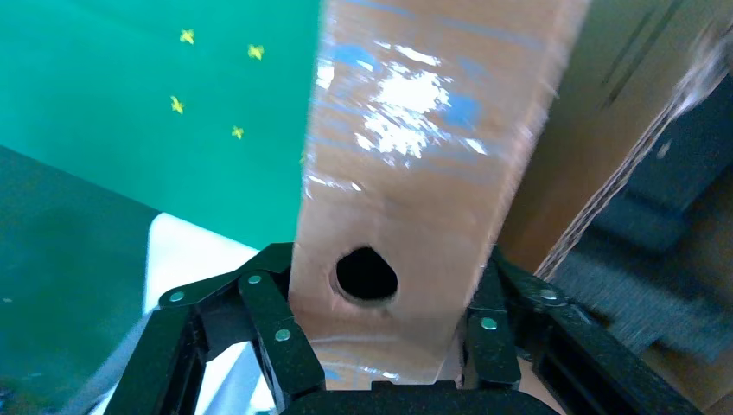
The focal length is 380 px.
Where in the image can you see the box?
(416, 173)

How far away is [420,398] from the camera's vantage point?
71 mm
